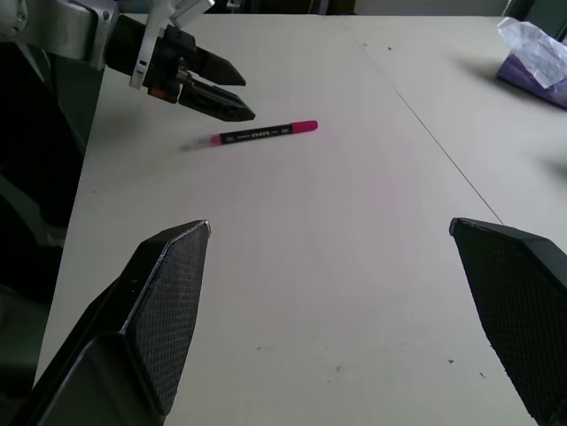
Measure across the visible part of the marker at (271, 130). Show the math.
Real size ≈ 13.5 cm
Edges: (199, 142), (317, 124)
Size in pixels = √((317 - 199)² + (142 - 124)²) = 119 px
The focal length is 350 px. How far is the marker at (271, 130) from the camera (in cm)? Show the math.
Depth = focal length · real size / size in pixels = 350 · 13.5 / 119 = 39.7 cm
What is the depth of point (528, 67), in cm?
48.2
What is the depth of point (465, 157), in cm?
39.2
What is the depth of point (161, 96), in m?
0.325
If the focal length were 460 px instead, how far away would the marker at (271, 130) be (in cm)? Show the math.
Depth = focal length · real size / size in pixels = 460 · 13.5 / 119 = 52.2 cm
